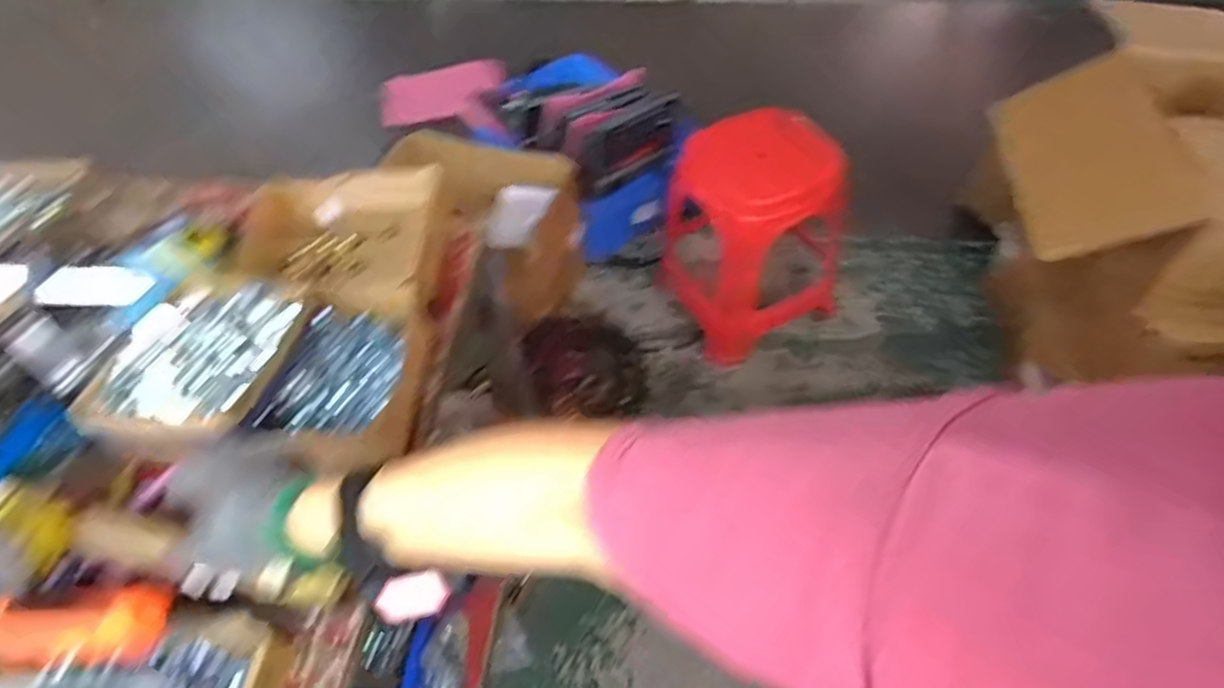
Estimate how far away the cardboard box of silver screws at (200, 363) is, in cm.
63.2
